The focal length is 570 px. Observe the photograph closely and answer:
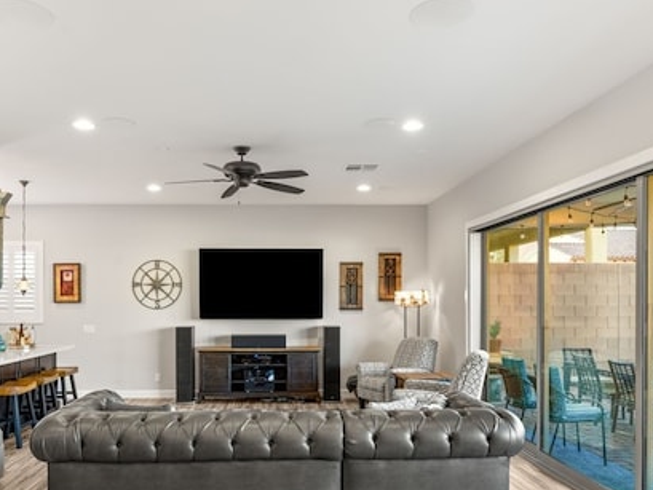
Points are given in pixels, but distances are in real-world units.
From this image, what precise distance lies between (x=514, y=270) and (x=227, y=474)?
3992mm

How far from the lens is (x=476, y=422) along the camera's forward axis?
2.98 m

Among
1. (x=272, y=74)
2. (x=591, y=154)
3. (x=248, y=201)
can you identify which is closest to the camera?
(x=272, y=74)

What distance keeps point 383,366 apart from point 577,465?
3379mm

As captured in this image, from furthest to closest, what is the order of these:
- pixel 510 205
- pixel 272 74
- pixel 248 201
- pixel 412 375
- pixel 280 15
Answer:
pixel 248 201 > pixel 412 375 > pixel 510 205 > pixel 272 74 > pixel 280 15

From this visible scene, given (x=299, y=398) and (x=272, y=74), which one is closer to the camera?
(x=272, y=74)

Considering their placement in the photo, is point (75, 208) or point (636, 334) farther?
point (75, 208)

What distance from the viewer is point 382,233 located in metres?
8.79

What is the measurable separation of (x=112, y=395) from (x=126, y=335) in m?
5.01

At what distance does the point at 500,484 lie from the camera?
297 centimetres

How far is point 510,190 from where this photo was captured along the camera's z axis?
5.65m

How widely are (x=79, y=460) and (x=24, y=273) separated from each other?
6391 mm

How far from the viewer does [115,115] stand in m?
4.22

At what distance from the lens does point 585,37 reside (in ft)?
10.2

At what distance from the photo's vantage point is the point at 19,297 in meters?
8.18

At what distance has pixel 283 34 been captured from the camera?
2969mm

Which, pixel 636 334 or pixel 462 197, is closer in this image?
pixel 636 334

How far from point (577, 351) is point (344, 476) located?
2.62 m

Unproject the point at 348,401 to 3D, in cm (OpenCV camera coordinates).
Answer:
(31, 224, 811)

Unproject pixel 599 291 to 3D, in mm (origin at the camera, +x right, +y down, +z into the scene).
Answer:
(2002, 346, 4376)

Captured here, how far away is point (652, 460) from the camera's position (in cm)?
367

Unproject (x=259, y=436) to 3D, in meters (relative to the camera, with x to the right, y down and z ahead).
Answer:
(-0.34, 0.98, 2.85)

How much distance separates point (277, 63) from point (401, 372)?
4898 mm
